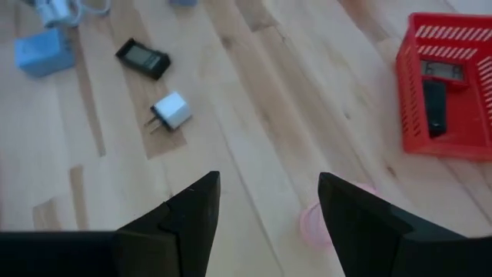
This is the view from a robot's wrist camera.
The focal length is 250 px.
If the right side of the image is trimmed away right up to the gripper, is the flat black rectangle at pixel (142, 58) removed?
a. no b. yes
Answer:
a
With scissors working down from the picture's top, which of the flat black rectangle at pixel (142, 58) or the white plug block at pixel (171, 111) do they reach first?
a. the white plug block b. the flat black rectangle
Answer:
b
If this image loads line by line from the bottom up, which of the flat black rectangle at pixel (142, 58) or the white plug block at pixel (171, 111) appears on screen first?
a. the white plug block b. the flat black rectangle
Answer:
a
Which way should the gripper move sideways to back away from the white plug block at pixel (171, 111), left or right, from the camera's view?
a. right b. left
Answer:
a
